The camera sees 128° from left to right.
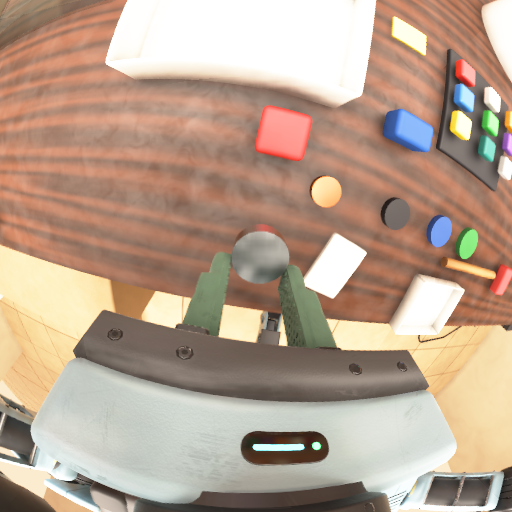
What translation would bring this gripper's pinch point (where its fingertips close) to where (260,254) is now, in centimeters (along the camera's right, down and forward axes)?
(0.3, -1.1, -1.2)

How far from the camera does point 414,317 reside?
42.2 cm

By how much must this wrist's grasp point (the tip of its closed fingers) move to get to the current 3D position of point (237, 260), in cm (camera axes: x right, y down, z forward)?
(-1.1, -0.8, -1.1)

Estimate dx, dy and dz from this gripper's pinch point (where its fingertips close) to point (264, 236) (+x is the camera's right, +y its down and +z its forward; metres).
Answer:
(0.005, -0.022, -0.017)

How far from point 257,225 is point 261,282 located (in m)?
0.037

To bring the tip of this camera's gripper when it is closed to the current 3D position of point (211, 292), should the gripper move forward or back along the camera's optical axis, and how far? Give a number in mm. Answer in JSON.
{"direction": "back", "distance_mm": 49}

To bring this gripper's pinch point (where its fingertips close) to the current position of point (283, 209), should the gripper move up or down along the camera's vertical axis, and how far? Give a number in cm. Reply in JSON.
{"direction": "up", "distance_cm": 7.7}

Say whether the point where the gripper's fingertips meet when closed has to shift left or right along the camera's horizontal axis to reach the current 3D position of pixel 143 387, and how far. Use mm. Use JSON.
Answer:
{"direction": "left", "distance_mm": 25}

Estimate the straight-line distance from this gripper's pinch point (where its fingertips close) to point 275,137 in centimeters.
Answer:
16.9

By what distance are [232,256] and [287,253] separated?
3.4 cm

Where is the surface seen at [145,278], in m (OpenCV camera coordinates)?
(-0.194, 0.040, 0.369)

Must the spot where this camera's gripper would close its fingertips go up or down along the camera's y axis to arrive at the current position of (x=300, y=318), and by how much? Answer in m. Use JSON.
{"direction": "down", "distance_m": 0.018}

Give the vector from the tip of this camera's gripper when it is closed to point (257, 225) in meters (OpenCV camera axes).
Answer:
(0.001, -0.030, -0.009)

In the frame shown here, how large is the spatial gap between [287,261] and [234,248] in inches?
1.33

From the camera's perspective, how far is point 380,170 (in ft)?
0.972

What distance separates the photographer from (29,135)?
0.239 metres

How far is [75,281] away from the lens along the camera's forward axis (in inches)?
21.09

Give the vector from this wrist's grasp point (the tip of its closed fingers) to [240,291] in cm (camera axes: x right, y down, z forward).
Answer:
(-2.6, 4.9, 22.9)

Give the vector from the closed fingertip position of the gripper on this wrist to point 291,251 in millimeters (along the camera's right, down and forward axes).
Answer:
(55, -17, 199)

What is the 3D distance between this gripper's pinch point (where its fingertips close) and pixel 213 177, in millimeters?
201
